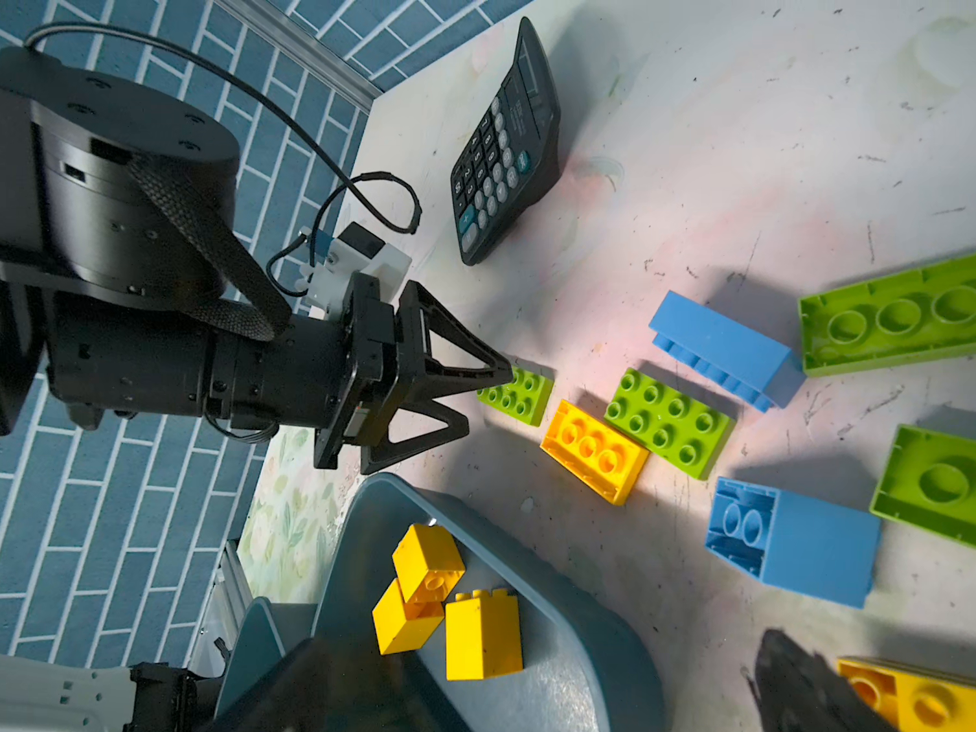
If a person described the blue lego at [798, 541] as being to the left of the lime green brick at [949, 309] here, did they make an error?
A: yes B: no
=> B
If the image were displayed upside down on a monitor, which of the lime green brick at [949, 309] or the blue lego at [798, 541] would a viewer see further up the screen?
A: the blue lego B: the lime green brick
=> A
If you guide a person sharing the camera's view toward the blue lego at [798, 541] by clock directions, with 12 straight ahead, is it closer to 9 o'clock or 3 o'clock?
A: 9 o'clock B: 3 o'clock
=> B
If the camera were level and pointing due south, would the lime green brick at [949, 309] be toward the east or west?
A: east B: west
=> B
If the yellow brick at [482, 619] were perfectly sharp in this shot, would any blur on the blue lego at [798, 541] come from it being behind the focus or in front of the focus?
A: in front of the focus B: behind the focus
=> A
